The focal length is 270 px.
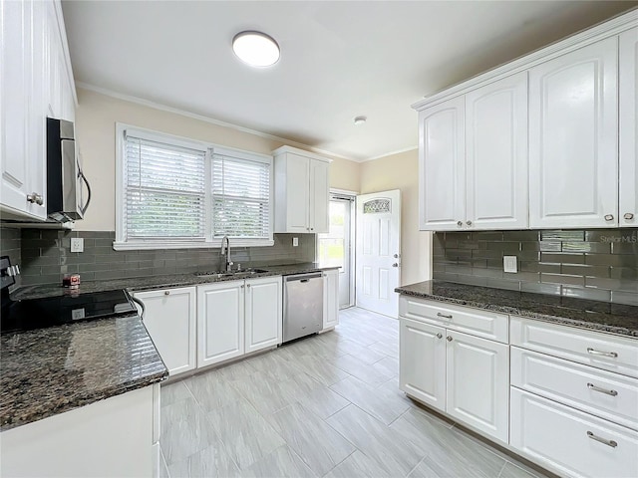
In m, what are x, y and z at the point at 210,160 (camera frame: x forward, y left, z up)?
(3.23, 1.28, 0.93)

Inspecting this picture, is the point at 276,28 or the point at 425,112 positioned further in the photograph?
the point at 425,112

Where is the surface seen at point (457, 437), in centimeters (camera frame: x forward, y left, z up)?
(182, -93, -133)

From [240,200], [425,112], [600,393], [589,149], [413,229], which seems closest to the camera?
[600,393]

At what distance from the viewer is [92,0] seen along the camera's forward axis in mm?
1607

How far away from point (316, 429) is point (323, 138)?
3420 mm

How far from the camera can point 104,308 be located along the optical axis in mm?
1559

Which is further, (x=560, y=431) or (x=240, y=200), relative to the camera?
(x=240, y=200)

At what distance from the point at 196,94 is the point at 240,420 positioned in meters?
2.90

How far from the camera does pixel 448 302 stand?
6.15 ft

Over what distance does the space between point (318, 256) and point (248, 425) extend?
290 cm

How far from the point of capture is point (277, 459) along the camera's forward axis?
1.66 metres

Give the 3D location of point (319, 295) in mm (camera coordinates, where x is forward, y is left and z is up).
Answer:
(3582, -7, -741)

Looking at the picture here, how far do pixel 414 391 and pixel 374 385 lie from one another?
440 mm

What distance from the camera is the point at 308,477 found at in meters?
1.54

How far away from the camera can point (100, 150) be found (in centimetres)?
258

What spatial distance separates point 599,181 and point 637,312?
0.76m

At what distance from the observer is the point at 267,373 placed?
8.69 feet

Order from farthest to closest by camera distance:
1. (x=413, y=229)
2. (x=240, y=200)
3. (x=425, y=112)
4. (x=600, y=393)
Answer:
1. (x=413, y=229)
2. (x=240, y=200)
3. (x=425, y=112)
4. (x=600, y=393)

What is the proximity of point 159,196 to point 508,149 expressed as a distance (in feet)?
10.4

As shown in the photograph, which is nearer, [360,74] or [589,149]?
[589,149]

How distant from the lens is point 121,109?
2.69 meters

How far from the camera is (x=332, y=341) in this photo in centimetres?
346
